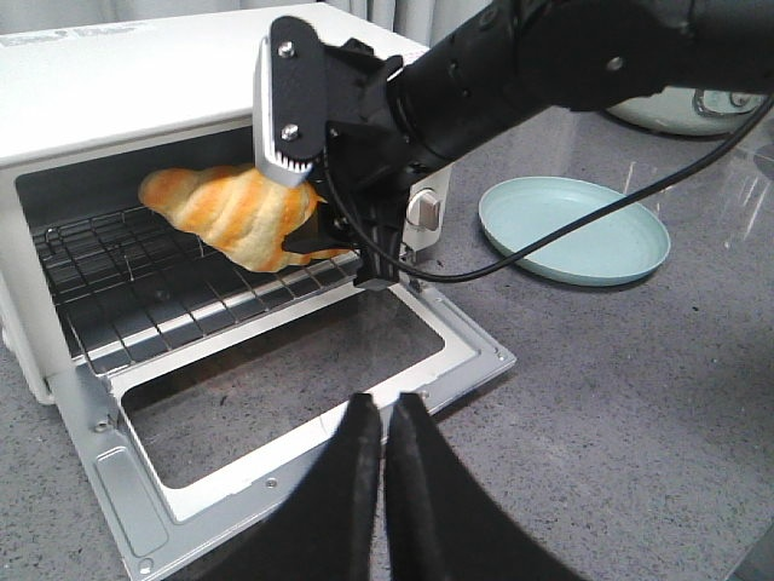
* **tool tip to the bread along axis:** 0.27 m
